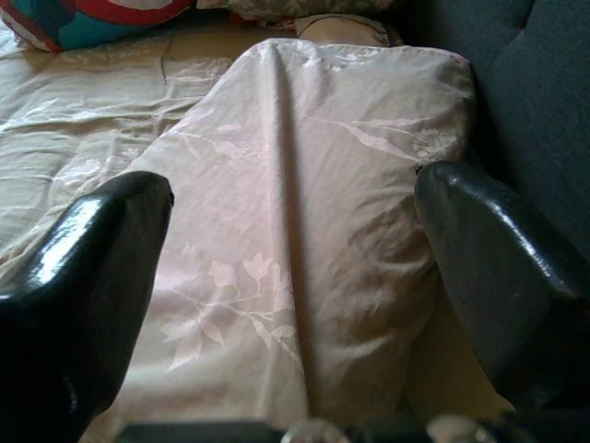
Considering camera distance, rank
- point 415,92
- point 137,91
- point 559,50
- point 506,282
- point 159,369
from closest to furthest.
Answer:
1. point 506,282
2. point 159,369
3. point 559,50
4. point 415,92
5. point 137,91

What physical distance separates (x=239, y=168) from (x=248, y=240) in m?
0.10

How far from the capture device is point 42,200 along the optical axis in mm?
542

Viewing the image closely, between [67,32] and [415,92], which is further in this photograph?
[67,32]

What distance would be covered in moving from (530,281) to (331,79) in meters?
0.46

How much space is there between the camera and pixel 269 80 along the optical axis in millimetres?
483

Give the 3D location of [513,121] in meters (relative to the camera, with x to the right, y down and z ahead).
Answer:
(0.251, -0.111, 0.422)

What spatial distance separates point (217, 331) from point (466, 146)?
32.8 centimetres

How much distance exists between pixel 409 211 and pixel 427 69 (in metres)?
0.23

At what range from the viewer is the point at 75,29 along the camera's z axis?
2.539ft

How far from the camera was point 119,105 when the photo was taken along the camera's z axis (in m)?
0.68

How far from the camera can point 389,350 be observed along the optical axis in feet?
0.87

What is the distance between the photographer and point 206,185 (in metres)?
0.38

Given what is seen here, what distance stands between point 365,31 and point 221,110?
0.37 meters

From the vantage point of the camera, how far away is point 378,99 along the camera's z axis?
1.410 feet

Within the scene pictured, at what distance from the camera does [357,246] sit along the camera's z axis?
11.59 inches

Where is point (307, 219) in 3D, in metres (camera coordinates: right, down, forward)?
(0.012, 0.000, 0.317)

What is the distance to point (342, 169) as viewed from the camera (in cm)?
35.8

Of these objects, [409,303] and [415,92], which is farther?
[415,92]

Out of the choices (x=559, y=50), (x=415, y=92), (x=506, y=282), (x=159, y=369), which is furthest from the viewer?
(x=415, y=92)

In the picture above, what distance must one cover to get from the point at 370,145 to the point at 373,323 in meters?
0.19

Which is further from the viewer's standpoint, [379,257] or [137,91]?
[137,91]

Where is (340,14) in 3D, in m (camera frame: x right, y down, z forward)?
(0.095, -0.411, 0.743)
